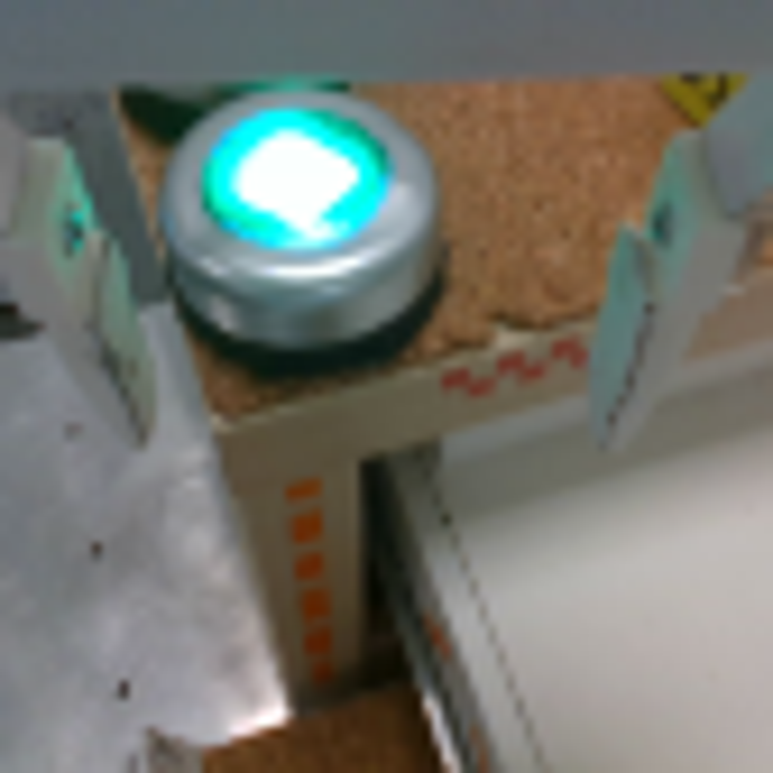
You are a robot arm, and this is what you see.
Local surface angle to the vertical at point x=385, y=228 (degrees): 71
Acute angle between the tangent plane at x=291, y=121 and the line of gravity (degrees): 85
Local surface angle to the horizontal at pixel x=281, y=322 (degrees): 79
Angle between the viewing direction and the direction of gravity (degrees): 32
